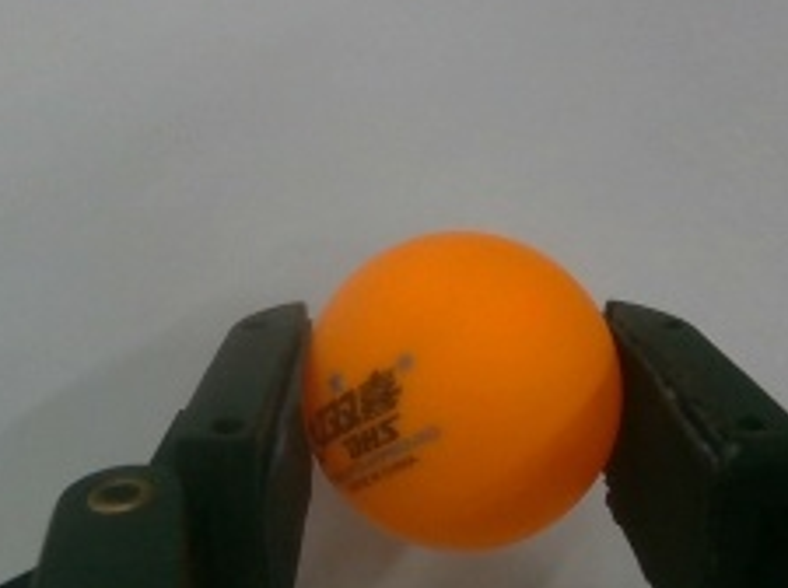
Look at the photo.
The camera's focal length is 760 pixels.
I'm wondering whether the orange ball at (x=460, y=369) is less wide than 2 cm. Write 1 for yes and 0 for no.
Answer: 0
